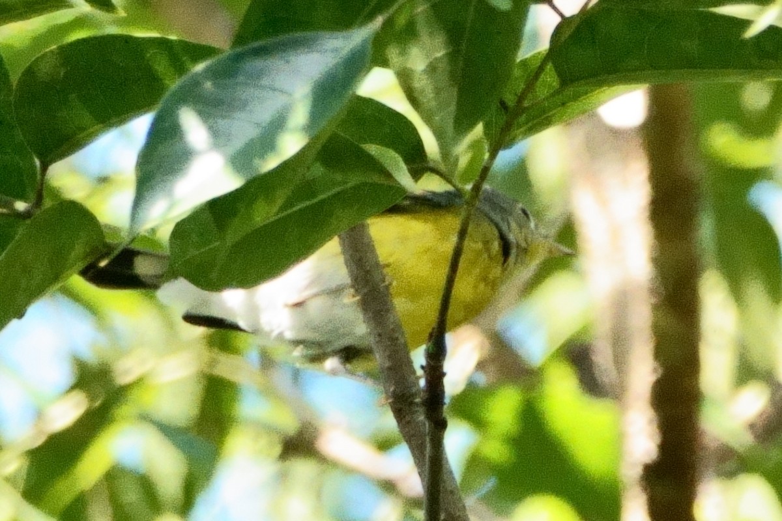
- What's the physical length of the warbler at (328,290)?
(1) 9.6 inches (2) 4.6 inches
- (2) 4.6 inches
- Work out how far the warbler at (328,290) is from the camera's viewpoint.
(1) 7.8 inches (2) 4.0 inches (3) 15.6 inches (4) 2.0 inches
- (3) 15.6 inches
